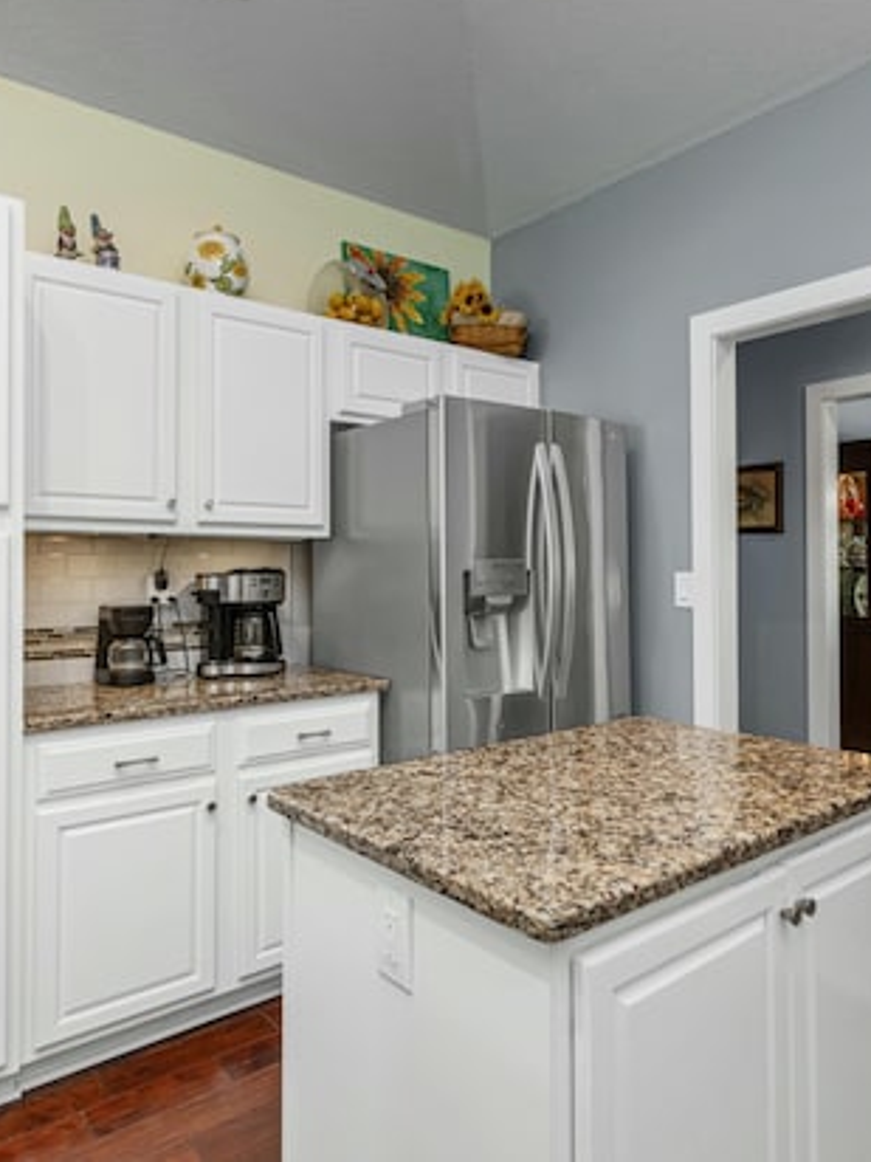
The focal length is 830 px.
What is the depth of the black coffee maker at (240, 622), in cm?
272.1
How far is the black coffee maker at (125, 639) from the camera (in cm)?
252.7
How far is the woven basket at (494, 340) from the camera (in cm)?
338.7
